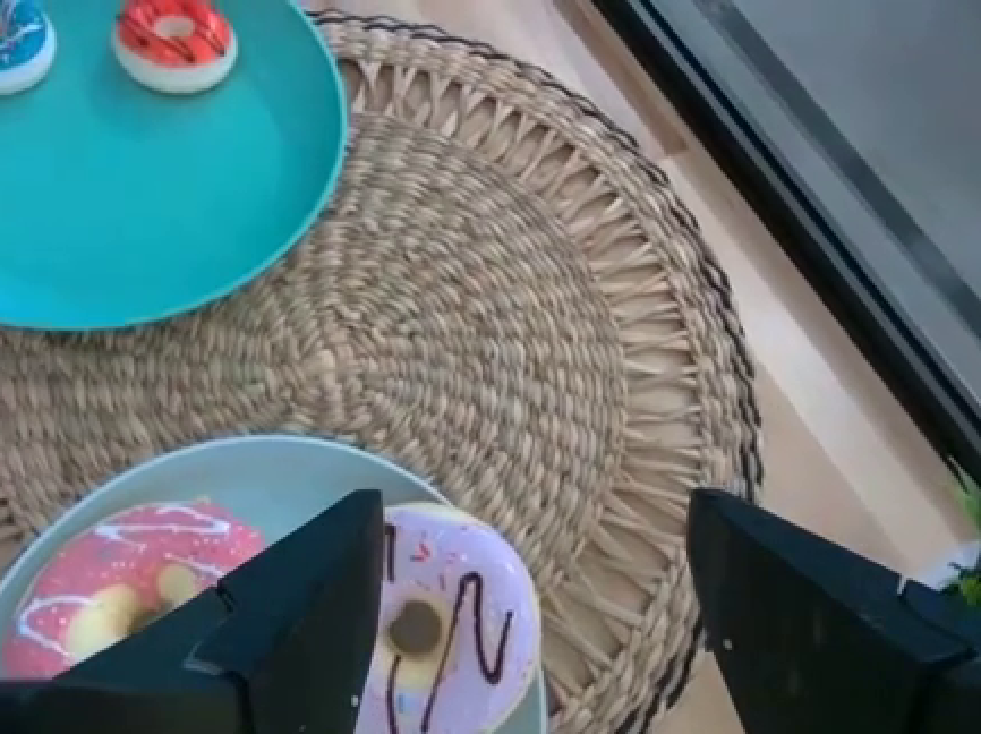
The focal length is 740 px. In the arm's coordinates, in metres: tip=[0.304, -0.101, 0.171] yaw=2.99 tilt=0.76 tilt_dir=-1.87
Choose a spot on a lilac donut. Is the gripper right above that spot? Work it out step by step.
Lilac donut: at (440, 630)
Where the gripper would land: (456, 622)
Gap right in the picture ≈ -0.005 m
Gap up in the picture ≈ -0.002 m
Picture right, in the arm's axes = (cos(yaw), sin(yaw)) = (cos(2.99), sin(2.99)) = (-0.989, 0.151)
Picture up, in the arm's axes = (-sin(yaw), cos(yaw)) = (-0.151, -0.989)
Move = gap right × picture right + gap up × picture up = -0.005 × (-0.989, 0.151) + (-0.002) × (-0.151, -0.989) = (0.005, 0.001) m
New position = tip + move = (0.304, -0.101) + (0.005, 0.001) = (0.309, -0.100) m
Distance to move = √(0.005² + 0.001²) = 0.005 m
Lined up (within 0.02 m)? 0.005 < 0.02, so yes
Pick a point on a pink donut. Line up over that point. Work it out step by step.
Pink donut: at (125, 594)
Where the gripper would land: (456, 622)
Gap right in the picture ≈ -0.103 m
Gap up in the picture ≈ 0.007 m
Picture right, in the arm's axes = (cos(yaw), sin(yaw)) = (cos(2.99), sin(2.99)) = (-0.989, 0.151)
Picture up, in the arm's axes = (-sin(yaw), cos(yaw)) = (-0.151, -0.989)
Move = gap right × picture right + gap up × picture up = -0.103 × (-0.989, 0.151) + 0.007 × (-0.151, -0.989) = (0.101, -0.022) m
New position = tip + move = (0.304, -0.101) + (0.101, -0.022) = (0.405, -0.123) m
Distance to move = √(0.101² + (-0.022)²) = 0.103 m
Lined up already (within 0.02 m)? 0.103 ≥ 0.02, so no
